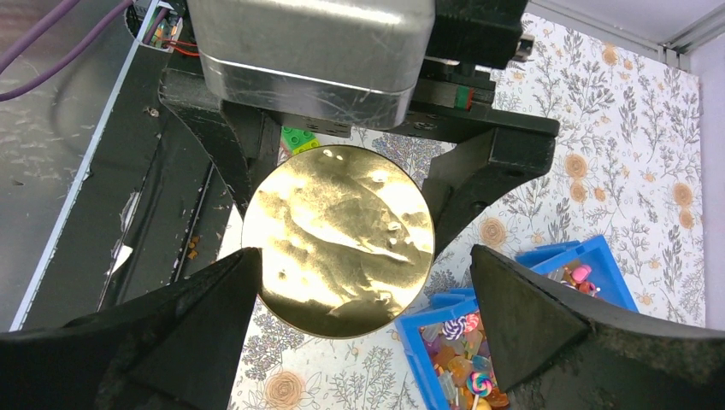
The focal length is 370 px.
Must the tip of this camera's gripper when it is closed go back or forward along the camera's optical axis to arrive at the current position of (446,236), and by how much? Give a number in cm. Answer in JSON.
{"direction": "forward", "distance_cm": 2.6}

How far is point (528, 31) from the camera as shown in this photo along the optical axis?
58.9cm

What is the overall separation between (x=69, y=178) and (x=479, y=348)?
0.500m

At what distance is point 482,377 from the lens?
1.346ft

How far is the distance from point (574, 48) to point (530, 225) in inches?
12.71

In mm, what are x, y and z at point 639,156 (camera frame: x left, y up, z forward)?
(-441, 85, 589)

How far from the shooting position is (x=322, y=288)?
0.153 meters

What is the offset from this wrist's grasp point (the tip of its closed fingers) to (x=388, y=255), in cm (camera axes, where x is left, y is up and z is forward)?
(-1.0, -0.1, 0.8)

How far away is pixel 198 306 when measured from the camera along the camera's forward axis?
0.097 meters

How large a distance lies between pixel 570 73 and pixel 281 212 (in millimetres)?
611

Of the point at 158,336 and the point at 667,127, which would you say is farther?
the point at 667,127

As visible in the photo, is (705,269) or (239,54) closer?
(239,54)

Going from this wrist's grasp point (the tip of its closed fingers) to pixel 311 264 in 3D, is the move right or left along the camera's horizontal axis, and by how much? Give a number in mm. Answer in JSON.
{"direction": "left", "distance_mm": 22}

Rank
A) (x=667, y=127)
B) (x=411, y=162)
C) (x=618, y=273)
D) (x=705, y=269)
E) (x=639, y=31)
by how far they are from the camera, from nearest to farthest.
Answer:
(x=618, y=273) < (x=411, y=162) < (x=705, y=269) < (x=667, y=127) < (x=639, y=31)

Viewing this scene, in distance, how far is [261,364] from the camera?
40.8 cm

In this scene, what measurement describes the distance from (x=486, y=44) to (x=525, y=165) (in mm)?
60

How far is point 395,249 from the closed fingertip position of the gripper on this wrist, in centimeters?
1.6

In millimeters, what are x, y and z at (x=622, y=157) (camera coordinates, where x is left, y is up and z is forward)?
(-407, 82, 580)

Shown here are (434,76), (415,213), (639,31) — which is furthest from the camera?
(639,31)

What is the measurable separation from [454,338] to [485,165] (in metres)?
0.342

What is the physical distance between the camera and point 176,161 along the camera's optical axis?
0.430m

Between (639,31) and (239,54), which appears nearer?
(239,54)

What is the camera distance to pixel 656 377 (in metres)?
0.054

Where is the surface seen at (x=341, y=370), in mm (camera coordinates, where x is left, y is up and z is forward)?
(28, -186, 426)

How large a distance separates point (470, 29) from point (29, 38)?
39.7 centimetres

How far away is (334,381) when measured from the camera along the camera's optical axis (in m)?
0.422

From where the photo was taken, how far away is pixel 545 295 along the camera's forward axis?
0.091 metres
